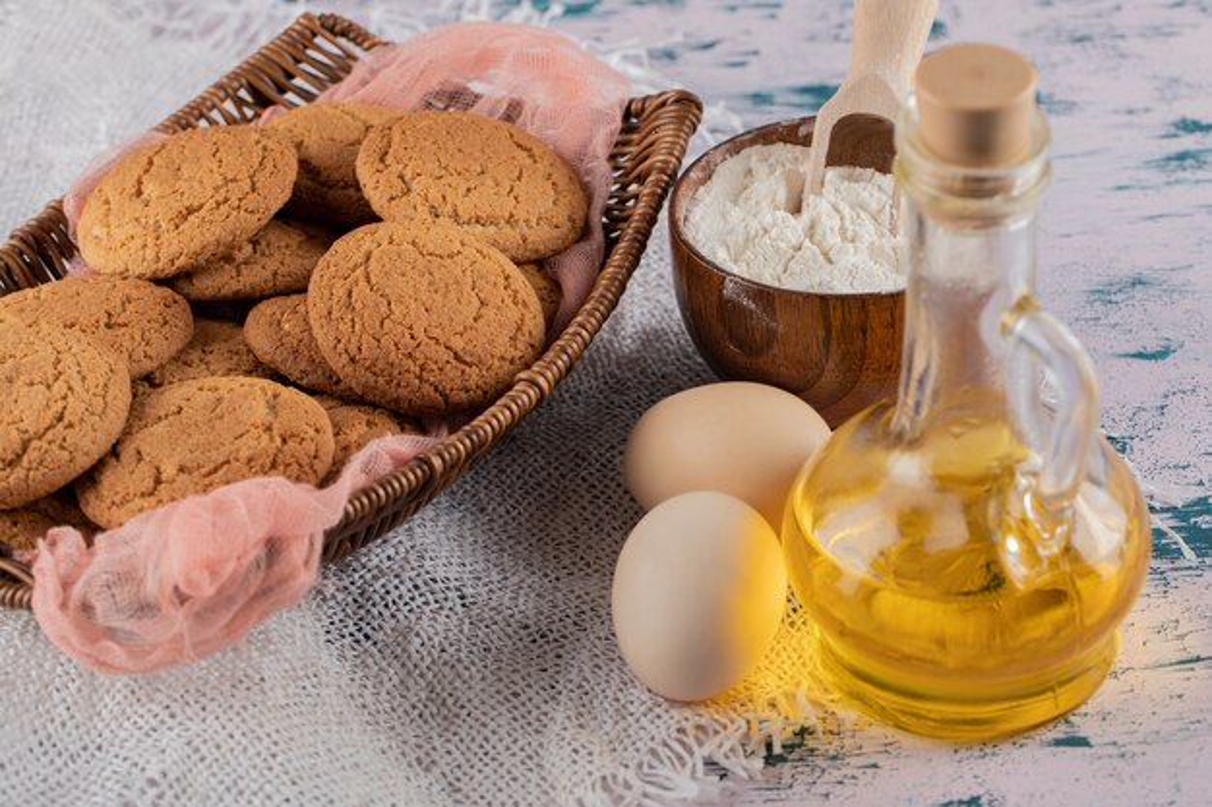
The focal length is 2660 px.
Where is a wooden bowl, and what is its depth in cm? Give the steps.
Location: (783, 318)
Edges: (752, 132), (833, 426)
Span in the image = √((833 − 752)² + (426 − 132)²) = 305 px
Real span ≈ 8.9 cm
Depth = focal length × real span ÷ span in the image = 2660 × 8.9 ÷ 305 = 77.6 cm
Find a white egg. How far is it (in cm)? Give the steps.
Location: (697, 595)
Edges: (672, 699), (723, 494)
Span in the image = √((723 − 672)² + (699 − 494)²) = 211 px
Real span ≈ 5.6 cm
Depth = focal length × real span ÷ span in the image = 2660 × 5.6 ÷ 211 = 70.6 cm
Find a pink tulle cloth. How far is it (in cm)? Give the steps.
Location: (283, 523)
Edges: (103, 668), (562, 41)
Span in the image = √((562 − 103)² + (668 − 41)²) = 777 px
Real span ≈ 20.2 cm
Depth = focal length × real span ÷ span in the image = 2660 × 20.2 ÷ 777 = 69.2 cm
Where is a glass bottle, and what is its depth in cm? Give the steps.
Location: (970, 457)
Edges: (965, 736), (976, 45)
Span in the image = √((976 − 965)² + (736 − 45)²) = 691 px
Real span ≈ 17.4 cm
Depth = focal length × real span ÷ span in the image = 2660 × 17.4 ÷ 691 = 67.0 cm
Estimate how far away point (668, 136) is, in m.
0.843
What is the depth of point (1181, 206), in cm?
90.8
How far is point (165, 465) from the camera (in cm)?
71.6
